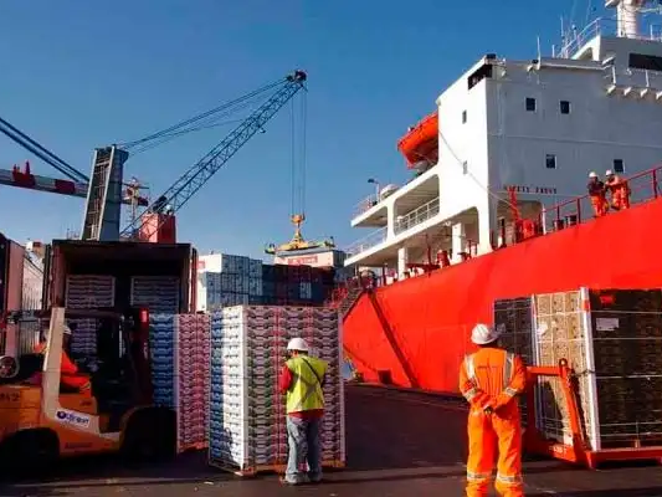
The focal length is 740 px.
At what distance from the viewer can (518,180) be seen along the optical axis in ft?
70.8

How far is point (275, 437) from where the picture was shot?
8.37m

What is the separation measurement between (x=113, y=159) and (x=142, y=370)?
18.9 meters

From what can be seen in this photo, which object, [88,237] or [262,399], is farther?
[88,237]

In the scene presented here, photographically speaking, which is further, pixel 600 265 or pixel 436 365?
pixel 436 365

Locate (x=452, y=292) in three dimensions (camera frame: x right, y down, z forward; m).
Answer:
(3.48, 1.26, 21.31)

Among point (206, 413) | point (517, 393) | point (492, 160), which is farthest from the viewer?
point (492, 160)

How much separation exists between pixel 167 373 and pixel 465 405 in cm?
848

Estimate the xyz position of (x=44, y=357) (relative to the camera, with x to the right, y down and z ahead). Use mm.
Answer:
(-3338, 1265, 8509)

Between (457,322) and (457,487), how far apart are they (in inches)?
518

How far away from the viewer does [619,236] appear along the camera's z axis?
47.8 ft

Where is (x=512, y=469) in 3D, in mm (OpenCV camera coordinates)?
(1461, 1778, 6013)

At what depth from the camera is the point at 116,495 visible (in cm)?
728

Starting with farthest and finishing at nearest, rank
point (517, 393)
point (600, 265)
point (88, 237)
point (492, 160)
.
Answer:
point (88, 237)
point (492, 160)
point (600, 265)
point (517, 393)

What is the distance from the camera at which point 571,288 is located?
50.8 feet

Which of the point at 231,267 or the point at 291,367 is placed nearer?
the point at 291,367

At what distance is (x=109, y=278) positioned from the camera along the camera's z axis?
1398 centimetres

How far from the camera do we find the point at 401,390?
883 inches

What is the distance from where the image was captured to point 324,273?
45354mm

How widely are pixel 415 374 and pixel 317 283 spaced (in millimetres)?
21135

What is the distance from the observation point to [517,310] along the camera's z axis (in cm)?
1012

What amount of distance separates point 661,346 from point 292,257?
157 ft

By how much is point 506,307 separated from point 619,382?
210 centimetres
